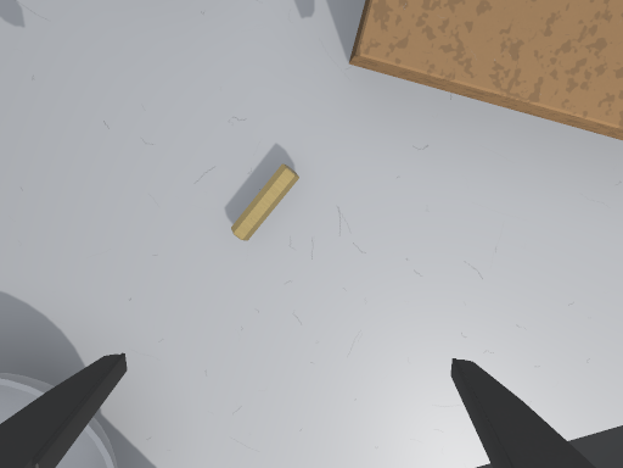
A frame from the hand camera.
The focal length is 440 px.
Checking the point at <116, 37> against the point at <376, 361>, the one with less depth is the point at <116, 37>.
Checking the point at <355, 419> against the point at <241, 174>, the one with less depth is the point at <241, 174>.
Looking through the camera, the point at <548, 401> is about 0.215 meters away.
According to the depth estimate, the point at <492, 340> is 0.207 meters from the camera.
